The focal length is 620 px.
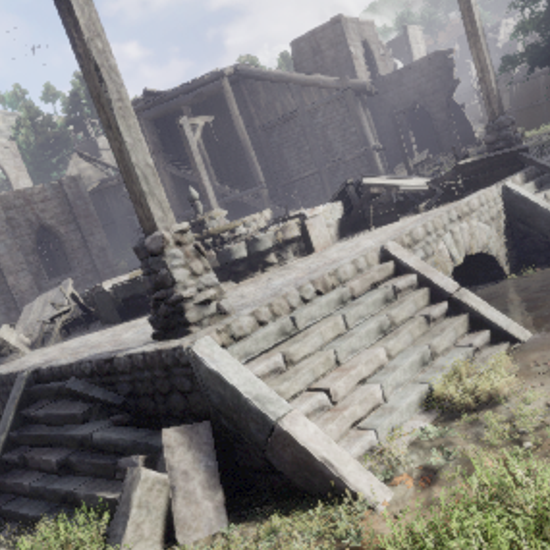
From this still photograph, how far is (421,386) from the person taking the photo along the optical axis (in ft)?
21.9

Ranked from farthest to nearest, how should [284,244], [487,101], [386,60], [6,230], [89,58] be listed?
[386,60], [6,230], [487,101], [284,244], [89,58]

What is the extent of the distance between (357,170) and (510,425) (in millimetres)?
26327

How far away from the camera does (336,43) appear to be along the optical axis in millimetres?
43672

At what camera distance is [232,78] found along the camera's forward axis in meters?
32.1

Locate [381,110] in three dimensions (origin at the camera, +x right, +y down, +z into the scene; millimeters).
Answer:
(7360, -11076, 44395)

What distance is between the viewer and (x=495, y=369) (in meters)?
6.68

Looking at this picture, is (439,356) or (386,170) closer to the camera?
(439,356)

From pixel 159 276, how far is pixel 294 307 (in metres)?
1.60

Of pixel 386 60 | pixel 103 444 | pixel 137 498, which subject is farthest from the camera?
pixel 386 60

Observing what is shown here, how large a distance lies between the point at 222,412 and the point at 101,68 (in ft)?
13.0

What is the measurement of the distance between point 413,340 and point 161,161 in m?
26.1

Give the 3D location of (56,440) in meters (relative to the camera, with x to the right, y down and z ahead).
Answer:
(-2.66, 2.04, 7.35)

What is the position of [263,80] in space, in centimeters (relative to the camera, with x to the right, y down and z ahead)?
(-56, -938, 3177)

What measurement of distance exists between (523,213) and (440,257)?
2.92 meters

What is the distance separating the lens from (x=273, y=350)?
6.73m

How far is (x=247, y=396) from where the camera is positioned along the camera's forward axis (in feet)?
18.8

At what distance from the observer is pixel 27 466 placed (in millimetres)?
7737

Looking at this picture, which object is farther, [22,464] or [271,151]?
[271,151]

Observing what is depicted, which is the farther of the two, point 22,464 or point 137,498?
point 22,464

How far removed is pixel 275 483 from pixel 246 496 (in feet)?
1.23

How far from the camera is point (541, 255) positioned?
38.2 feet

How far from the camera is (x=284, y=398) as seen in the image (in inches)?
238
